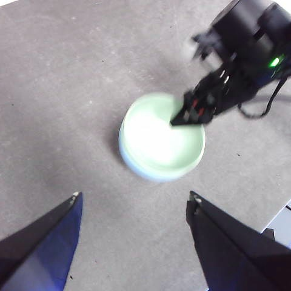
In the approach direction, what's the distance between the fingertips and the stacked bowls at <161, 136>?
Roughly 0.348 m ahead of the tips.
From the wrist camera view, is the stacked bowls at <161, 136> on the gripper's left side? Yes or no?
No
